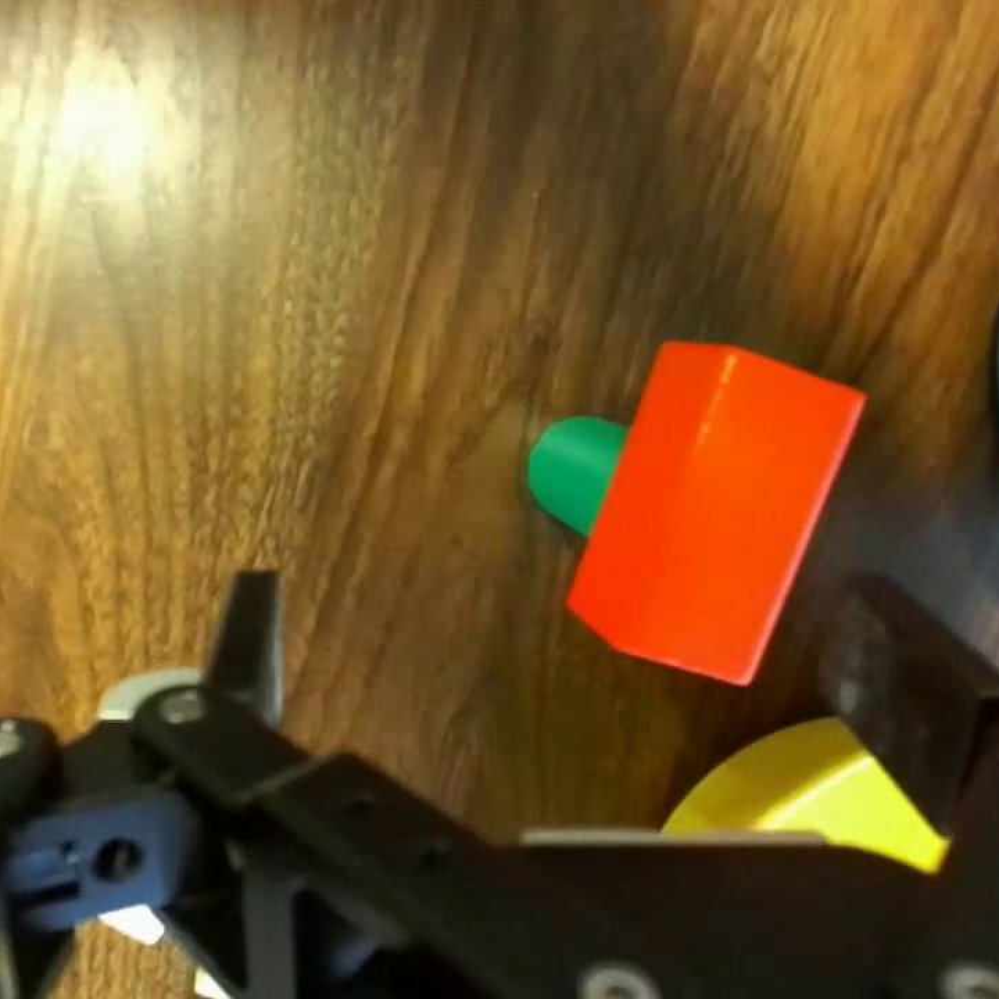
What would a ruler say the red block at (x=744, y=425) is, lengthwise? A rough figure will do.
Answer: about 0.06 meters
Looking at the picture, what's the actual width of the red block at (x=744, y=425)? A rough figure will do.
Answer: about 0.04 meters
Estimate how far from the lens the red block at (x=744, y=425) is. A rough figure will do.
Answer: about 0.19 meters
